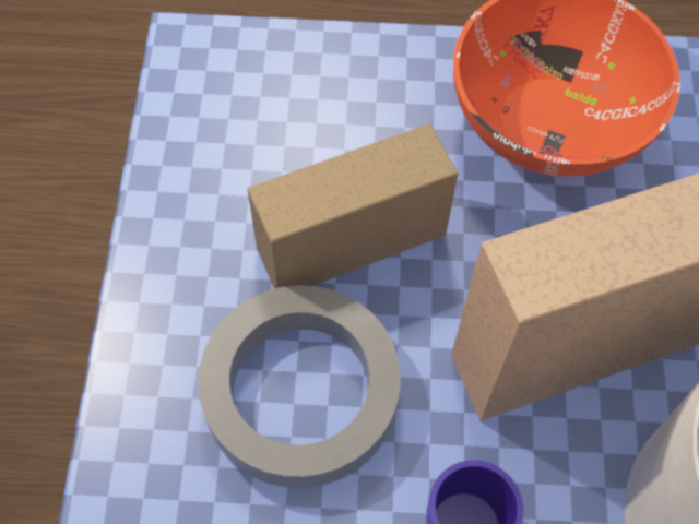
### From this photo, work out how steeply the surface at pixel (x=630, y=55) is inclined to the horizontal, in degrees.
59

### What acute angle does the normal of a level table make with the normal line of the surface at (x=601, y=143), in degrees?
38

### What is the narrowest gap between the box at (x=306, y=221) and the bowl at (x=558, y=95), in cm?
3.1

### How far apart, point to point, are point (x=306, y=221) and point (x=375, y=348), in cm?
8.1

